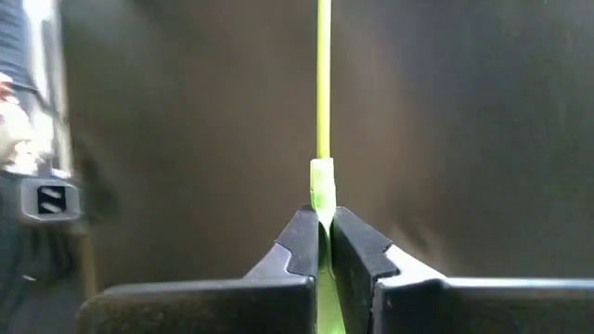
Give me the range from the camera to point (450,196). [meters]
0.21 meters
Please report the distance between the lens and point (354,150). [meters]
0.24 meters
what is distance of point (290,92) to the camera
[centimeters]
27 centimeters
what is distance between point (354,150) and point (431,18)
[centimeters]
11 centimeters
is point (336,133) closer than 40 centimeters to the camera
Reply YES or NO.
YES
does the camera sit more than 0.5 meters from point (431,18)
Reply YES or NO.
NO
